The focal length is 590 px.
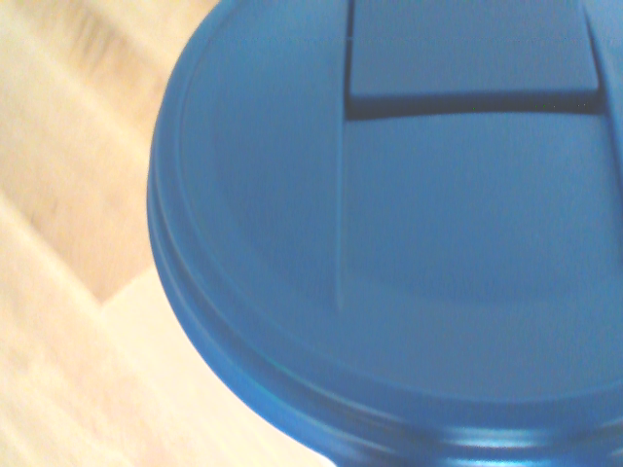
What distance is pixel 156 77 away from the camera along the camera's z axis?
1.421 feet

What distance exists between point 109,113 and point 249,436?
247 mm

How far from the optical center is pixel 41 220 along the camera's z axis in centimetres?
41.7

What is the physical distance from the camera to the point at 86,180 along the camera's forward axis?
1.381 ft

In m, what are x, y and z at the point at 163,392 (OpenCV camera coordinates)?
(-0.100, 0.110, 0.398)

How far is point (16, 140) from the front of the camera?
426mm

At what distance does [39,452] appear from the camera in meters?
0.394

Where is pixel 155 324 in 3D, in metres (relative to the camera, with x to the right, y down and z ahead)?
(-0.108, 0.066, 0.405)

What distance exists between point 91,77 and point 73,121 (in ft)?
0.115

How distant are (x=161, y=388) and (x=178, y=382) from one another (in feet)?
0.040

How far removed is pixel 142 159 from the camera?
0.424m

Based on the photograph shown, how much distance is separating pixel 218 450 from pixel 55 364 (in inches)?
4.90

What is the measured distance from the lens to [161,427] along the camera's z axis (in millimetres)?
395

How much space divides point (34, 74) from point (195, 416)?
0.271 metres

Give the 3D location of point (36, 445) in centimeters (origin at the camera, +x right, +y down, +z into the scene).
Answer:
(-18.3, 14.4, 39.5)

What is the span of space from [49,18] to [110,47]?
0.169ft

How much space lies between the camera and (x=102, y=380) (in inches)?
15.77

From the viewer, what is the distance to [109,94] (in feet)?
1.412
